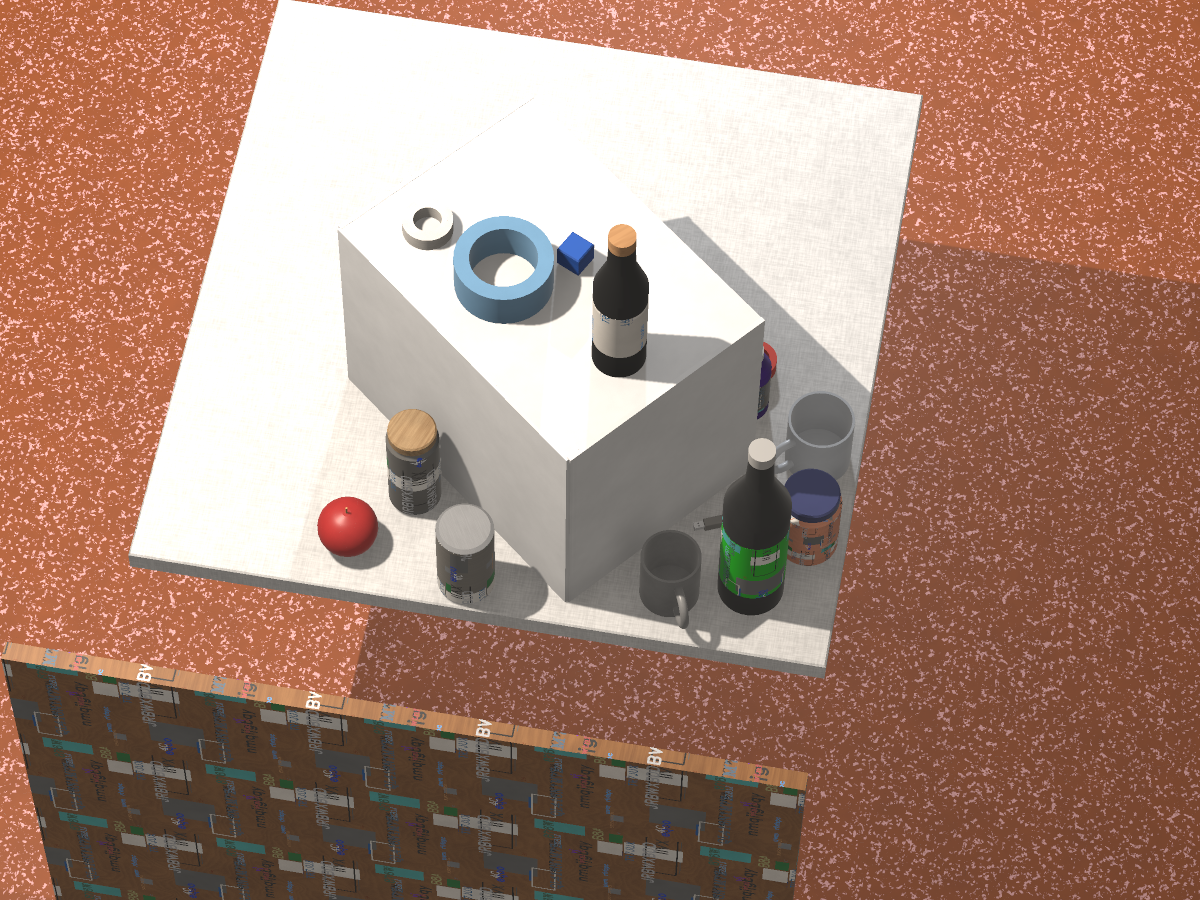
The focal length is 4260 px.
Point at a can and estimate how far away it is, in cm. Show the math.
Position in the image: (465, 553)
Edge pixels: (436, 554), (494, 554)
Size in the image = 494 − 436 = 58 px
True size ≈ 6.5 cm
Depth = focal length × true size / size in the image = 4260 × 6.5 / 58 = 477.4 cm
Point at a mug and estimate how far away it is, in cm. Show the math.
Position in the image: (670, 575)
Edge pixels: (667, 616), (672, 530)
Size in the image = √((672 − 667)² + (616 − 530)²) = 86 px
True size ≈ 9.8 cm
Depth = focal length × true size / size in the image = 4260 × 9.8 / 86 = 485.4 cm
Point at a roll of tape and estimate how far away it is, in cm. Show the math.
Position in the image: (498, 242)
Edge pixels: (503, 216), (503, 323)
Size in the image = 323 − 216 = 107 px
True size ≈ 12.1 cm
Depth = focal length × true size / size in the image = 4260 × 12.1 / 107 = 481.7 cm
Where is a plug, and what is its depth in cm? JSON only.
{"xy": [708, 523], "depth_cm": 489.1}
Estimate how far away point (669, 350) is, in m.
4.658
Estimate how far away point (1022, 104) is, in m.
6.074
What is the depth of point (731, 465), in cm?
490.0
